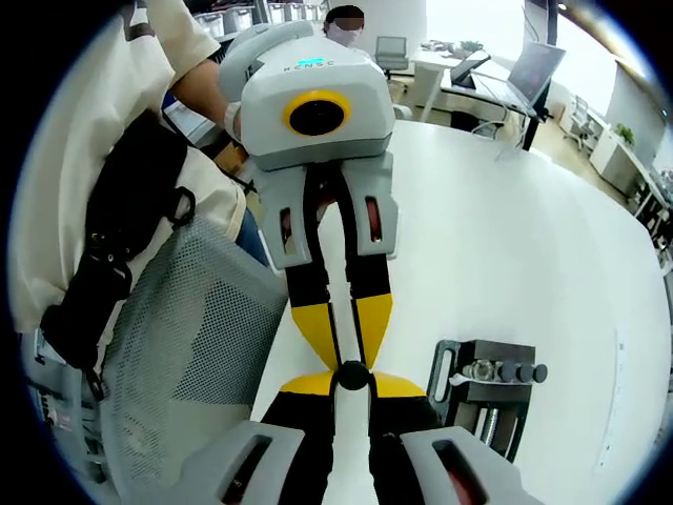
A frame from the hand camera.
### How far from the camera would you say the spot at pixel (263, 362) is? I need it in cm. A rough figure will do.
about 27 cm

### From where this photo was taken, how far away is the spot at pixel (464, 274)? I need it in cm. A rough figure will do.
about 26 cm

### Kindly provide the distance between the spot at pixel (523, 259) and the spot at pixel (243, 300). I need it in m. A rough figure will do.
about 0.38 m

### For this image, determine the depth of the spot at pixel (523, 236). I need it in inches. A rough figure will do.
about 11 in

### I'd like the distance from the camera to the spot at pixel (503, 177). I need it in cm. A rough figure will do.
about 34 cm

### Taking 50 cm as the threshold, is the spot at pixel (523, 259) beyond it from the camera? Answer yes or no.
no

